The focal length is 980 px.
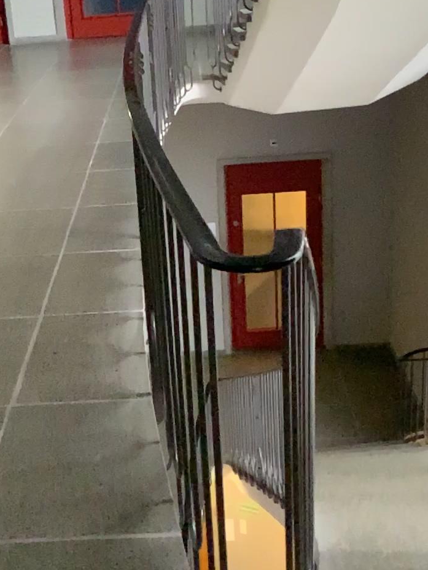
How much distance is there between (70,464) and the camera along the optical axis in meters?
2.68

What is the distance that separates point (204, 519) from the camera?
1.76 metres

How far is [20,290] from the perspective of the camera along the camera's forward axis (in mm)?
3826

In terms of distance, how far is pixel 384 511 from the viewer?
460 centimetres

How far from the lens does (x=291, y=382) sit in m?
1.80

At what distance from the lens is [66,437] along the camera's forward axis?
2.81 m

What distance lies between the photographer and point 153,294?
98.4 inches

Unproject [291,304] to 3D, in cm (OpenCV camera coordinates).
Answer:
(14, 3, 176)

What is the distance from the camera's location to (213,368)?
164cm

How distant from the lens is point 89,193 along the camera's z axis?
4.94 meters
